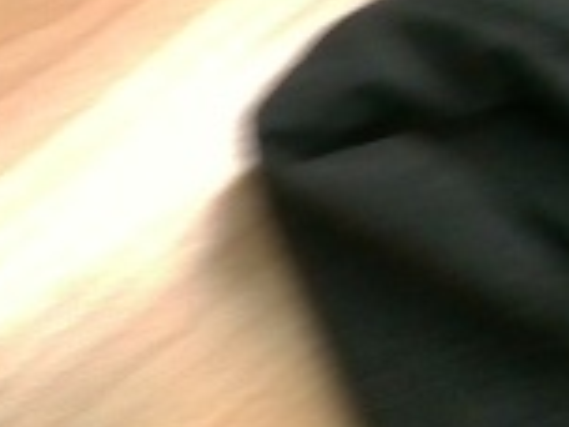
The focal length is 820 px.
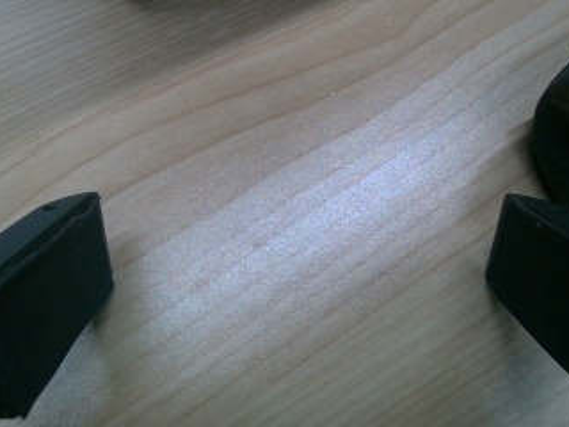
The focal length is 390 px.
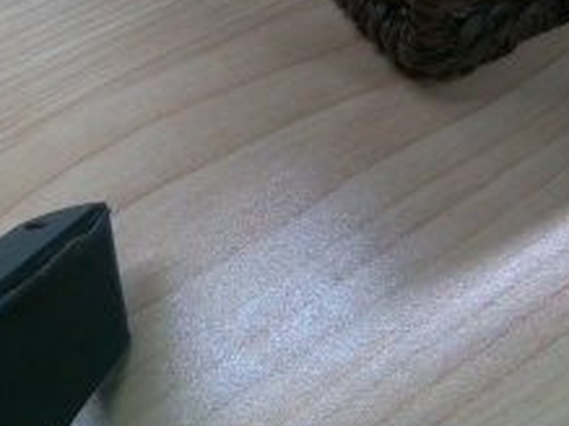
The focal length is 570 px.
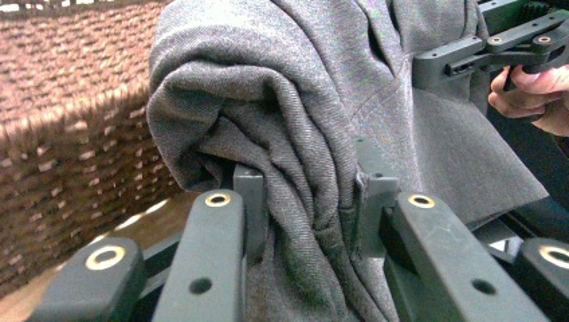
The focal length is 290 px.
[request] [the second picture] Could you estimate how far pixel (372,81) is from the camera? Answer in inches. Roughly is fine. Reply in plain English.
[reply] Somewhere near 5 inches.
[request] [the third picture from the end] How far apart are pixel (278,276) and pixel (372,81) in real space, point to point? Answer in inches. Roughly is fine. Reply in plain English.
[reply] It comes to 3 inches.
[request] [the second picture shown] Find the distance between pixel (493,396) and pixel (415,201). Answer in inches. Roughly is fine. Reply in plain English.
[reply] Just about 2 inches.
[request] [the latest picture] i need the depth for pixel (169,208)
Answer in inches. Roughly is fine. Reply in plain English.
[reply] Depth: 9 inches.
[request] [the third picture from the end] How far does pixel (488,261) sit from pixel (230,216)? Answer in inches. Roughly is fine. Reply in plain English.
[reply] approx 3 inches
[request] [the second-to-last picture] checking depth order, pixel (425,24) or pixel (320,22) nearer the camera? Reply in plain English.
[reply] It's pixel (425,24).
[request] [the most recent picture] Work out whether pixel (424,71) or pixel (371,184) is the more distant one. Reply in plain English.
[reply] Pixel (424,71) is the more distant one.
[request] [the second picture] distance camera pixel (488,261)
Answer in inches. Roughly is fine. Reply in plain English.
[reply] Around 4 inches.
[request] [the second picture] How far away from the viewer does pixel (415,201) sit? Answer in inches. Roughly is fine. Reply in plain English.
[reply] Its depth is about 4 inches.
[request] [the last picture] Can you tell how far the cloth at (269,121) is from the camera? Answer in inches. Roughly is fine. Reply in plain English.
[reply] Close to 3 inches.
